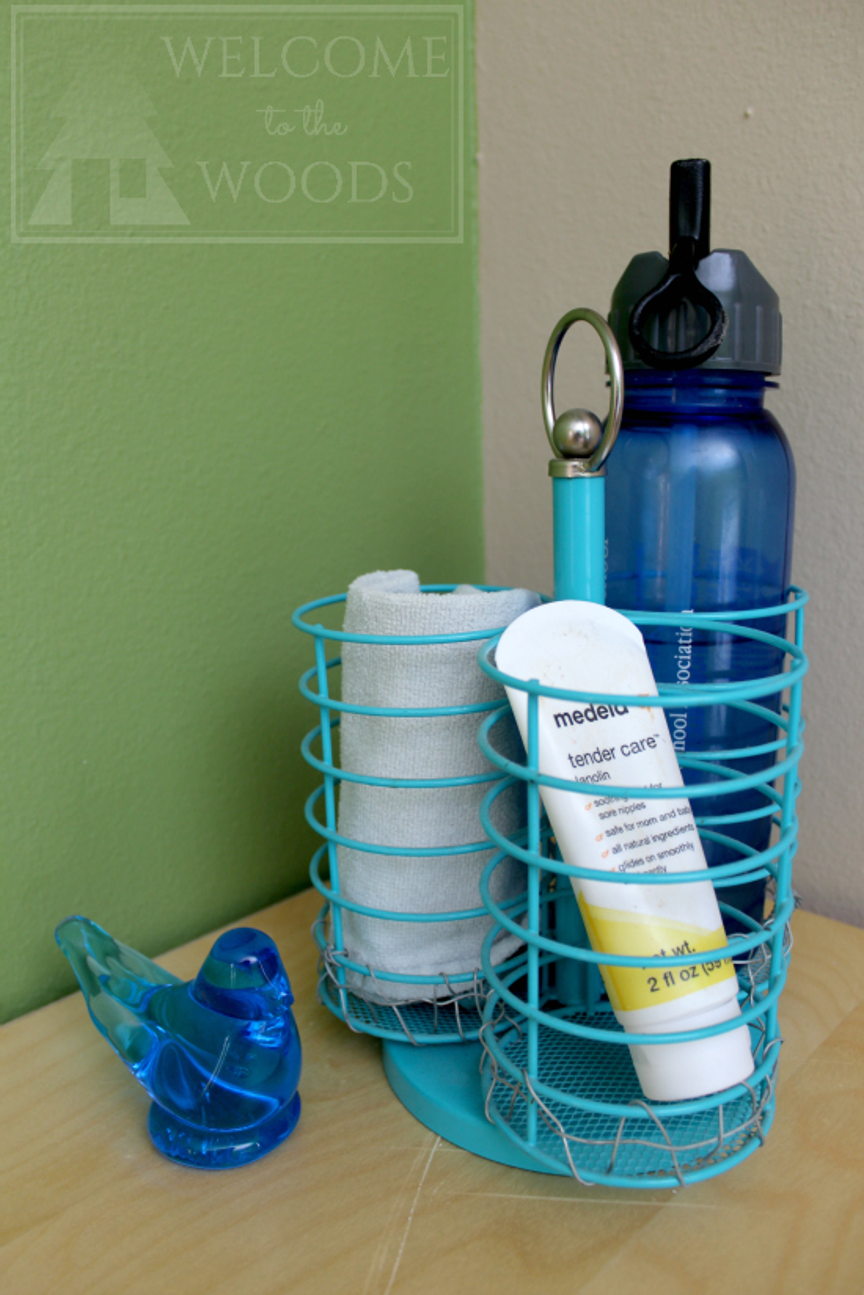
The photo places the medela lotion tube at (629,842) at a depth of 416 millimetres.
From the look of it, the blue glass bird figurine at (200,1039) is 451 millimetres from the camera.
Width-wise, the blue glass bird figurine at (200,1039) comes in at 56 millimetres.
